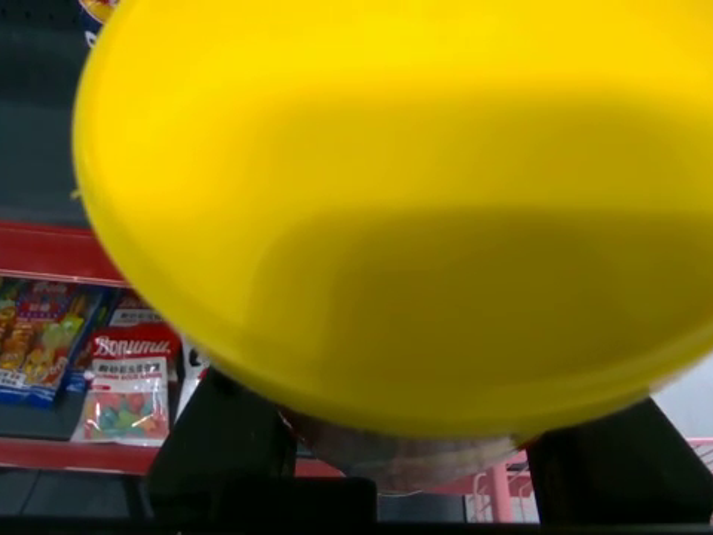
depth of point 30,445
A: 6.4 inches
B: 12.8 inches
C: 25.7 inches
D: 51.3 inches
C: 25.7 inches
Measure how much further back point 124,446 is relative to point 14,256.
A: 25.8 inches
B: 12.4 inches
B: 12.4 inches
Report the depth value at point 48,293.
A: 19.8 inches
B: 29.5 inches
B: 29.5 inches
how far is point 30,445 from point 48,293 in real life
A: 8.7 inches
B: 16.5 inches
A: 8.7 inches
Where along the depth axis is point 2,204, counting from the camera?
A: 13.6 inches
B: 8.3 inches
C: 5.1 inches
A: 13.6 inches
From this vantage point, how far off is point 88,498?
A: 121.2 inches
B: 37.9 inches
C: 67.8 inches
B: 37.9 inches
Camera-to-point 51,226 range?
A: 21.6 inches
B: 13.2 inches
B: 13.2 inches
